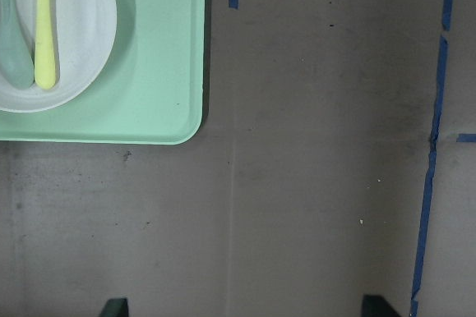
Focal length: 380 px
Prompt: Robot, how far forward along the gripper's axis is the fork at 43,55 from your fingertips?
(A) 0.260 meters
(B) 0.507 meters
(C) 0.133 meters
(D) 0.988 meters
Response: A

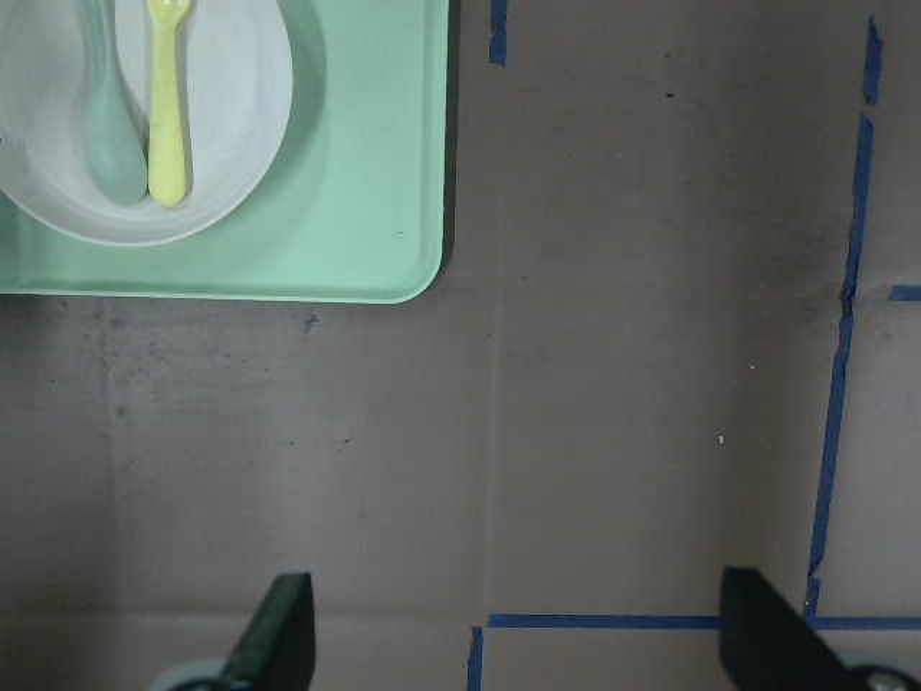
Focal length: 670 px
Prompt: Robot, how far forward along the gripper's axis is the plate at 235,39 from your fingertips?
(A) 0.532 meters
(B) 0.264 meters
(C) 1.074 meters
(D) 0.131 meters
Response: B

